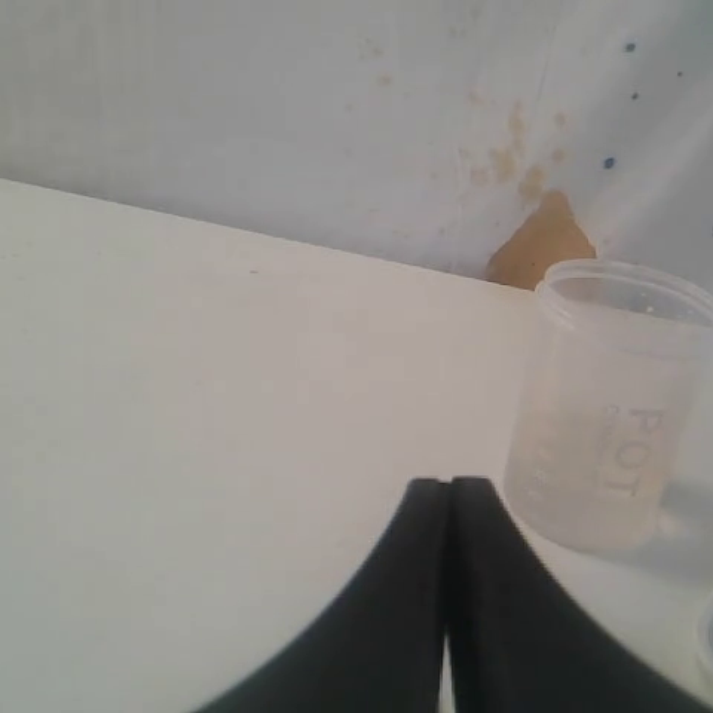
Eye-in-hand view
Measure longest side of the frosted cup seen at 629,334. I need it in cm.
around 16.6cm
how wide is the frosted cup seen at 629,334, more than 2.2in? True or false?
True.
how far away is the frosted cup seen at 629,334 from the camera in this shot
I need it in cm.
Depth: 36.1cm.
